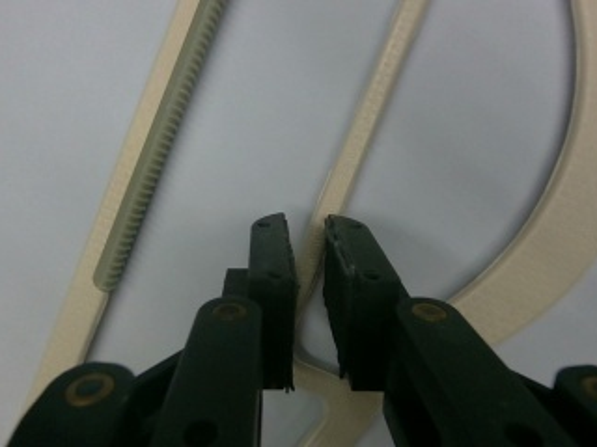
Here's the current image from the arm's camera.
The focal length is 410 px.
**Report the depth value at the point at (280,341).**
7.4 cm.

**From the camera's viewpoint, is the point at (230,274) closer in than the point at (6,103)?**
Yep.

**Where along the depth axis is the point at (402,138), counting from the camera?**
11.1 cm.

**How far is the point at (230,274) to the point at (402,138)?**
6.0 cm.

**Estimate, in the real 3D scene, the distance from the point at (6,103) to the point at (161,99).**
4.9 cm.

**Roughly how far is the point at (280,341) from the point at (394,230) in the actual scene?**
4.8 cm.

